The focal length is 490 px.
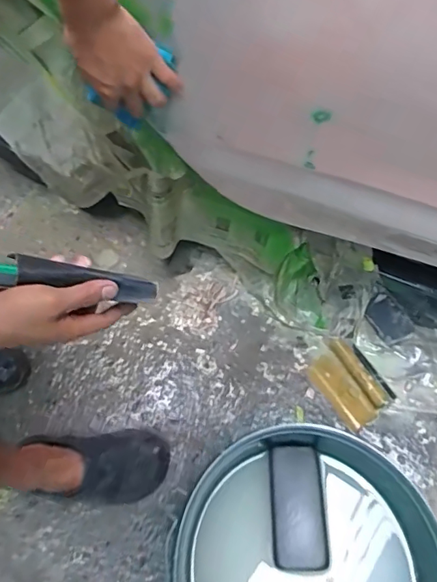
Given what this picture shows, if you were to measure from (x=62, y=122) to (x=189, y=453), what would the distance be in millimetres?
657

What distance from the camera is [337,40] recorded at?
0.489 meters

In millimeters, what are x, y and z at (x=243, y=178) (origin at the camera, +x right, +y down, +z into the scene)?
(36, -169, 715)

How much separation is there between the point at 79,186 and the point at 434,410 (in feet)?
2.735

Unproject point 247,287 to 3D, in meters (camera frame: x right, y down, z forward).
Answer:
(0.060, -0.016, 1.077)

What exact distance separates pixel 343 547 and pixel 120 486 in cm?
35.9

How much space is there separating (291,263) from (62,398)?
0.521m

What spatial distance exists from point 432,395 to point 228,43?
0.761 metres

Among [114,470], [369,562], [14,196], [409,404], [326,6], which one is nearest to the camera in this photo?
[326,6]

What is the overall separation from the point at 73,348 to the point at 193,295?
27.4 centimetres

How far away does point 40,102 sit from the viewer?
0.865m

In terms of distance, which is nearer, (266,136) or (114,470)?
(266,136)

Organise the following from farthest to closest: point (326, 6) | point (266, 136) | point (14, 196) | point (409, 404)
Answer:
point (14, 196), point (409, 404), point (266, 136), point (326, 6)

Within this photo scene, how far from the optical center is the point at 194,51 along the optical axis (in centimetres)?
54.3

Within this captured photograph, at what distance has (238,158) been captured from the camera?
0.680 m

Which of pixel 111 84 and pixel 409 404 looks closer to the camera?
pixel 111 84

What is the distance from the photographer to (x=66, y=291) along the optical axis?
0.468 metres

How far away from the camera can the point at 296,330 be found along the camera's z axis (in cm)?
104.1

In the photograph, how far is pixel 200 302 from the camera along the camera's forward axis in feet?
3.509

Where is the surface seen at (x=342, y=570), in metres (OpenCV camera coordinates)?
(0.156, 0.353, 0.702)

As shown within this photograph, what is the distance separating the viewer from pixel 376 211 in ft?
2.219

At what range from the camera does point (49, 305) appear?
458 millimetres
